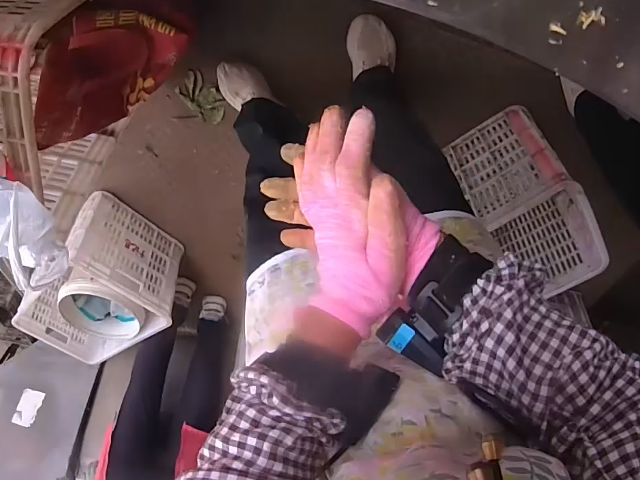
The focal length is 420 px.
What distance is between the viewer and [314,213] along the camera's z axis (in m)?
0.34

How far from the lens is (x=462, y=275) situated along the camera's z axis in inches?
11.82

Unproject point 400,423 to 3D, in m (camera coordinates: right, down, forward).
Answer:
(0.064, 0.143, 0.302)

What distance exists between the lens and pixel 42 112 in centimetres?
62.9

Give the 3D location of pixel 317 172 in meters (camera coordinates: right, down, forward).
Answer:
(-0.002, -0.054, 0.331)

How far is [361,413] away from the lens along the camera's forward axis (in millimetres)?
317

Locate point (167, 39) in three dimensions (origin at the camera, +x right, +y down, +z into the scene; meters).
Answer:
(-0.252, -0.346, 0.622)

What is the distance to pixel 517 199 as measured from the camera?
0.77m

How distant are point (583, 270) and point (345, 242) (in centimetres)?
86.9

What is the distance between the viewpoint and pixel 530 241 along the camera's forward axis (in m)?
1.05

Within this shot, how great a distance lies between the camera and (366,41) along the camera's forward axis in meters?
0.78

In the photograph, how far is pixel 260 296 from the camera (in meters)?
0.55

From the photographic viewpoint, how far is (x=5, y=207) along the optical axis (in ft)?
1.28

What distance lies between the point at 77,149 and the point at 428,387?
679 mm
